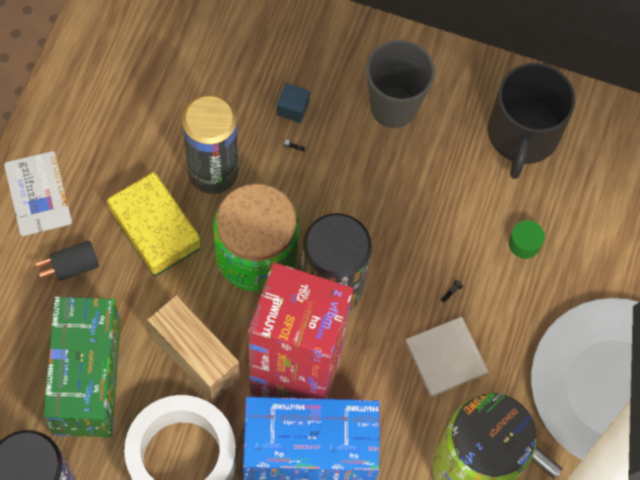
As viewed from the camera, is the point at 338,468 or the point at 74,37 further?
the point at 74,37

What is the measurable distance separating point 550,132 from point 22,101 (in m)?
0.56

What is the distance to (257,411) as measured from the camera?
54.34 inches

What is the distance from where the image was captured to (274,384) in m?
1.41

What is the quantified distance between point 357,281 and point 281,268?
149mm

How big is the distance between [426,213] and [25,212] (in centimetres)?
41.9

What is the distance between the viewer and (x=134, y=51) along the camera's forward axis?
160.4cm

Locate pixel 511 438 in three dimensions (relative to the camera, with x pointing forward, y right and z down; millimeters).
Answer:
(1311, 170, 177)

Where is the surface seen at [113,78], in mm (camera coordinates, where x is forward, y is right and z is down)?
(1592, -223, -175)

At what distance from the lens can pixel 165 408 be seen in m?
1.41

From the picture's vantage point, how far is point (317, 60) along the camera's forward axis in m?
1.61

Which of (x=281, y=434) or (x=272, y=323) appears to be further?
(x=281, y=434)

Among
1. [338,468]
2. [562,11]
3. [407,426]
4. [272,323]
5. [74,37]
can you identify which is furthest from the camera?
[562,11]

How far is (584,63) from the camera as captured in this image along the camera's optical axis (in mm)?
1868

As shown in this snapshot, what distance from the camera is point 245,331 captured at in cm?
149.4

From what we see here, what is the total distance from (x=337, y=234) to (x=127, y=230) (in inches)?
9.08

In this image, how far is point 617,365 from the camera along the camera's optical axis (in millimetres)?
1493
